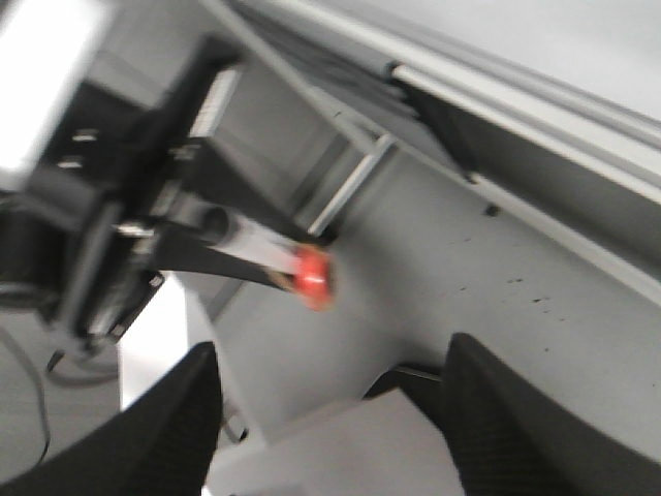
Between the surface at (x=635, y=160) and the surface at (x=137, y=338), the distance is 48.7 centimeters.
The depth of the surface at (x=385, y=16) is 38.7 centimeters.
The distance from the surface at (x=317, y=328) to the surface at (x=290, y=312) is 9.8 centimeters.
Of the surface at (x=137, y=338) and the surface at (x=635, y=160), the one in front from the camera's view is the surface at (x=635, y=160).
The surface at (x=290, y=312) appears at a camera distance of 134.9 centimeters.
From the camera's viewpoint, the farther of the surface at (x=293, y=473) and the surface at (x=168, y=111) is the surface at (x=293, y=473).
